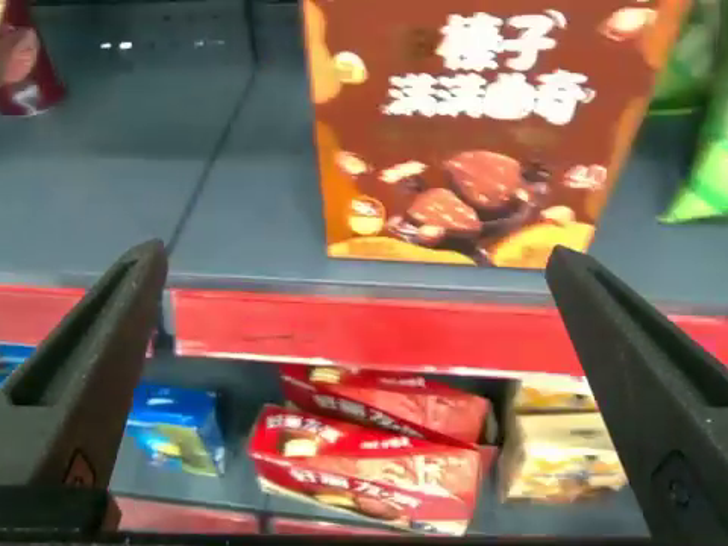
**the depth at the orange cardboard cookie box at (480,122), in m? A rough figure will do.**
0.23 meters

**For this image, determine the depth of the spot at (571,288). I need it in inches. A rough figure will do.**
5 inches

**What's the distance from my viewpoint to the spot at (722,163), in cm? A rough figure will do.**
29 centimeters

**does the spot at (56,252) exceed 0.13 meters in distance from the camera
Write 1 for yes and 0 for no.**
1

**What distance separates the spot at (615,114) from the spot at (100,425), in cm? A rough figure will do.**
23 centimeters

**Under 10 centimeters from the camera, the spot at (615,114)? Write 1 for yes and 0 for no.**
0

